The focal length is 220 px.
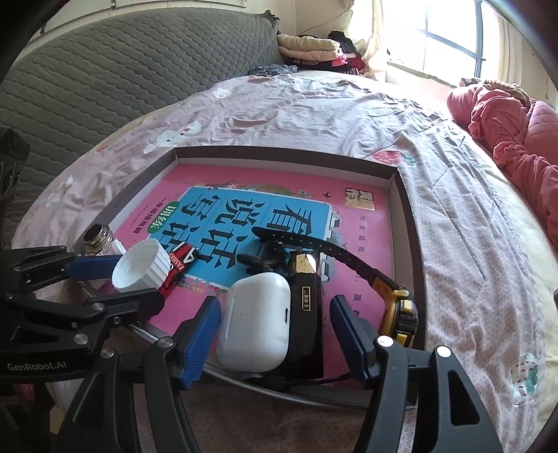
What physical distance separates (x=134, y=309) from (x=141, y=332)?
0.076 feet

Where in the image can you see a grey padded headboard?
(140, 62)

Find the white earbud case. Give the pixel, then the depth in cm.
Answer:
(255, 324), 10.5 cm

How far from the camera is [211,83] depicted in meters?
0.835

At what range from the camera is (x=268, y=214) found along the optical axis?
19.9 cm

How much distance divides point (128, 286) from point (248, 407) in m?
0.110

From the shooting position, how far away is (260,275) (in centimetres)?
12.4

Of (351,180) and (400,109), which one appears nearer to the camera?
(351,180)

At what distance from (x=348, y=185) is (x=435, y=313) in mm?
158

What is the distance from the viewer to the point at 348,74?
1.139 metres

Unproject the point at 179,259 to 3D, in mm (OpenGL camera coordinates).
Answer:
(-76, -12, -155)

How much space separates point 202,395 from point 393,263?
170mm

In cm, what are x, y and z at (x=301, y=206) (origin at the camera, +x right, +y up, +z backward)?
(2.4, 3.6, -20.3)

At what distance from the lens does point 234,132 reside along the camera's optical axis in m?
0.374

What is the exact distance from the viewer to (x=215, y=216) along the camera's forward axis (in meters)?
0.200

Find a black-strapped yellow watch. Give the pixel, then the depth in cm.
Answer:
(397, 300), 9.7 cm

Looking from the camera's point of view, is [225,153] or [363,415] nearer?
[363,415]

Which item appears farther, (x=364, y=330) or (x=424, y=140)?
(x=424, y=140)

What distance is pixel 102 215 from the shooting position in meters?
0.182

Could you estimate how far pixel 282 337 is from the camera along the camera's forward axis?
10.3 cm
